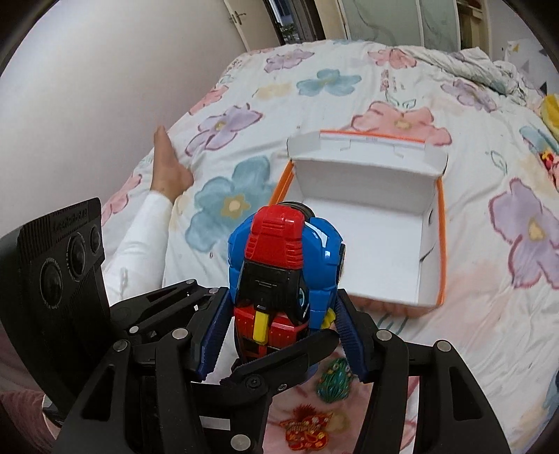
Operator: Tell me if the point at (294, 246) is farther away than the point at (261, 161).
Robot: No.
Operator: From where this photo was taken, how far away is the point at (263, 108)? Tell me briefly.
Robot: 581 millimeters, roughly.
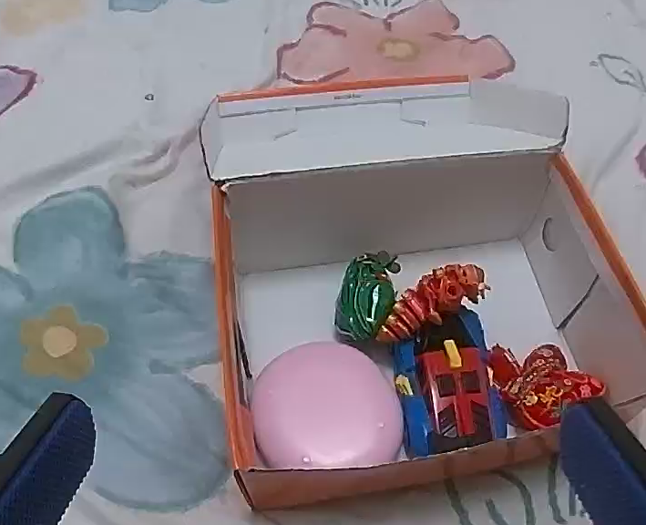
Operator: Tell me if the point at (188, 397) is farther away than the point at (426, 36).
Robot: No.
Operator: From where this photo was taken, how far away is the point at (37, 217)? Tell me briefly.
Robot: 383 millimeters, roughly.
